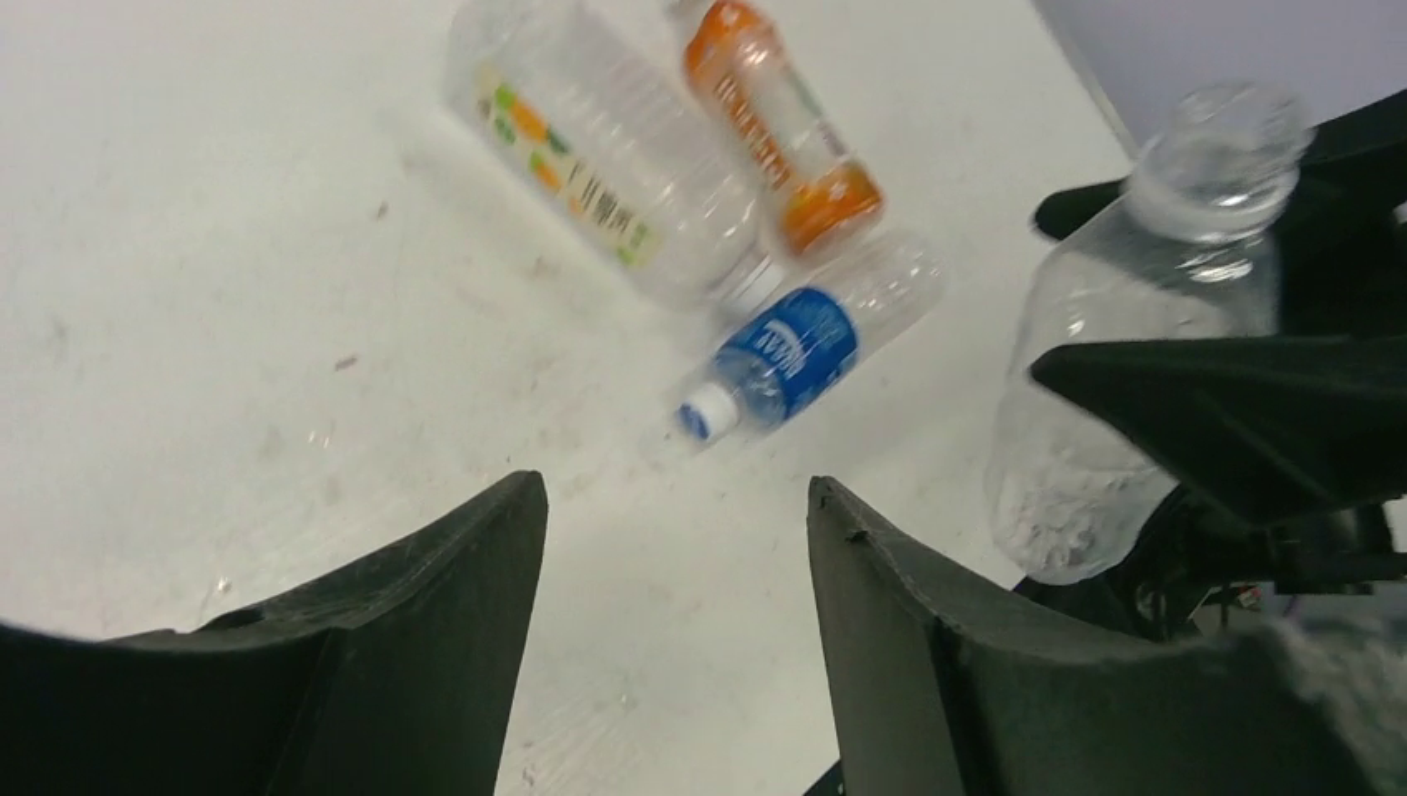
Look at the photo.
Edge to edge, the cap at (710, 413) spans 3 cm.
The blue label at (798, 335) sits 42 cm from the camera.
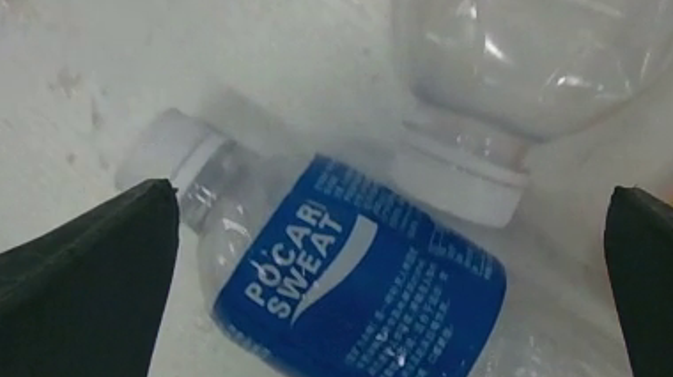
The cap at (450, 177) sits 21 cm from the camera.
